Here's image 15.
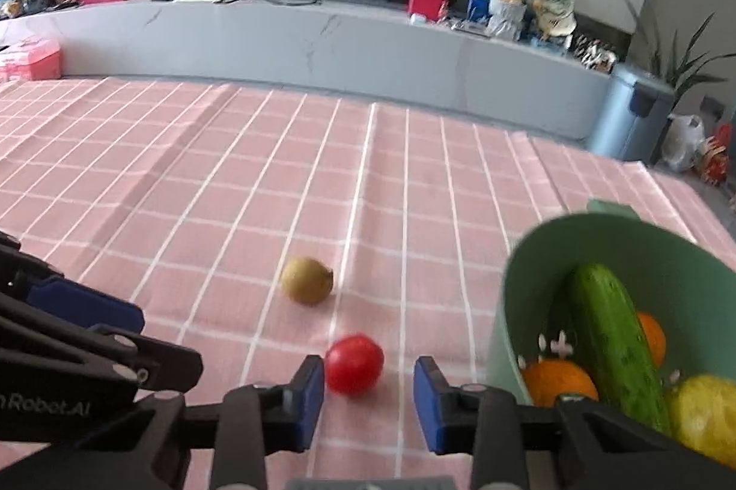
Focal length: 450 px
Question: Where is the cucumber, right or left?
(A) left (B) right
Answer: B

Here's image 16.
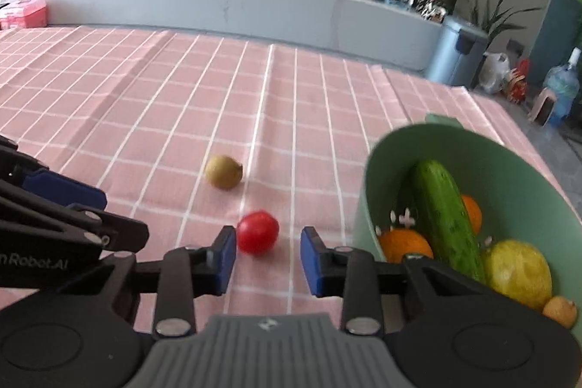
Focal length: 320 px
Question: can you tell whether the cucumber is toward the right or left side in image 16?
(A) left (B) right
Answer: B

